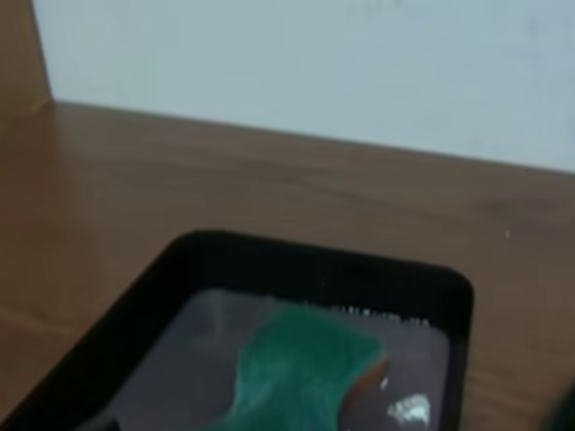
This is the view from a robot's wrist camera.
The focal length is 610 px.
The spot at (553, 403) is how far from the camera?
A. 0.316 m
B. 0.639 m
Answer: A
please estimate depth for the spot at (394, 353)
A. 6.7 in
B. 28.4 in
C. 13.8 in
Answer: C
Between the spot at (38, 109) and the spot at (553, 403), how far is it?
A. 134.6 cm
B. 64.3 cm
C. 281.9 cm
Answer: B
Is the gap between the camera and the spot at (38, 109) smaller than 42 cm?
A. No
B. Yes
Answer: A
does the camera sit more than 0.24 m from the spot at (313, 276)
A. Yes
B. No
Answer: A
